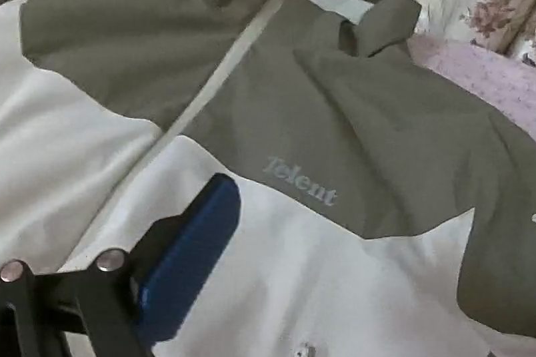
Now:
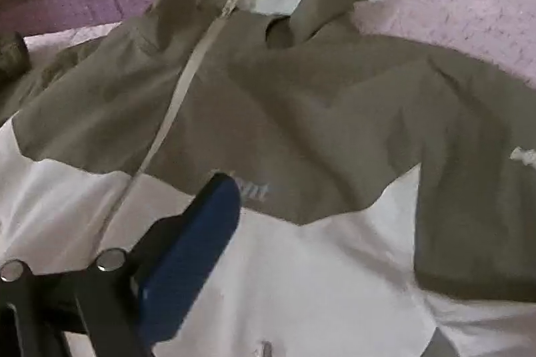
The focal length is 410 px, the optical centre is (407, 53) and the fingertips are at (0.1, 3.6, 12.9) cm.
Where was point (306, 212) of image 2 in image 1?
[370, 226]
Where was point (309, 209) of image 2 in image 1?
[372, 224]
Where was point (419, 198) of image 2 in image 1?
[470, 238]
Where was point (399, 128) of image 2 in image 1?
[464, 171]
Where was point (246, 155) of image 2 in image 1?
[311, 153]
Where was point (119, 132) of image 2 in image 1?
[152, 74]
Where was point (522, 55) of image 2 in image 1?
out of view
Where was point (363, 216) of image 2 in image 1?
[417, 242]
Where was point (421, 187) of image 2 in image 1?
[473, 229]
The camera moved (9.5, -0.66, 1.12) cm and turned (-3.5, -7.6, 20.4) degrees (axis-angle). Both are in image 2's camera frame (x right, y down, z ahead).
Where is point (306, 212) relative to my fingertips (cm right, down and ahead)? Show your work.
In image 1: (370, 226)
Lens distortion: large, but it has little effect on this depth
With the camera's turn undone = (370, 226) rotated by (3.5, 7.6, -20.4) degrees = (481, 191)
Disparity in x = 481 - 306 = 175 px
Pixels from centre = 481 - 407 = 74 px
Depth = (focal length * move right - pixels from centre * move ahead) / disparity = (410 * 9.5 - 74 * 1.12) / 175 = (3895 - 82.88) / 175 = 3812.12 / 175 = 21.8 cm
Right of the camera ~ -5.8 cm
Down from the camera ~ 9.1 cm
From the fingertips = (right, down, depth) - fingertips = (-5.8, 9.1, 21.8) - (0.1, 3.6, 12.9) = (-5.9, 5.5, 8.9) cm
Between the fingers? no
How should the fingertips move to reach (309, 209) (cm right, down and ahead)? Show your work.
In image 1: (372, 224)
Lens distortion: large, but it has little effect on this depth
With the camera's turn undone = (372, 224) rotated by (3.5, 7.6, -20.4) degrees = (482, 189)
Disparity in x = 482 - 309 = 173 px
Pixels from centre = 482 - 407 = 75 px
Depth = (focal length * move right - pixels from centre * move ahead) / disparity = (410 * 9.5 - 75 * 1.12) / 173 = (3895 - 84) / 173 = 3811 / 173 = 22.0 cm
Right of the camera ~ -5.7 cm
Down from the camera ~ 9.0 cm
From the fingertips = (right, down, depth) - fingertips = (-5.7, 9.0, 22.0) - (0.1, 3.6, 12.9) = (-5.8, 5.4, 9.1) cm
Between the fingers? no
